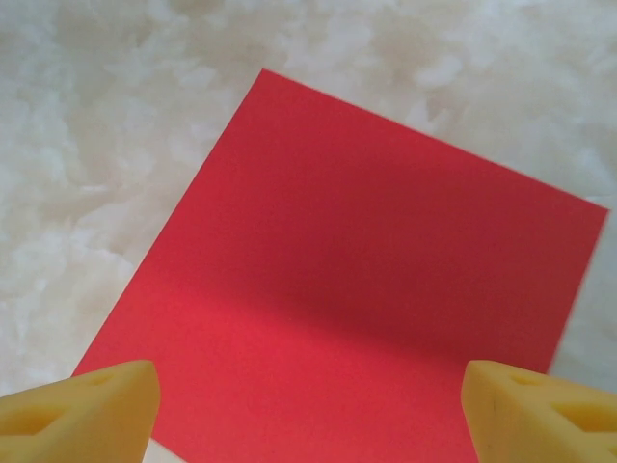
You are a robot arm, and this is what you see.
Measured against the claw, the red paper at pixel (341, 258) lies right.
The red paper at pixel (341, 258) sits 17.7 cm from the camera.
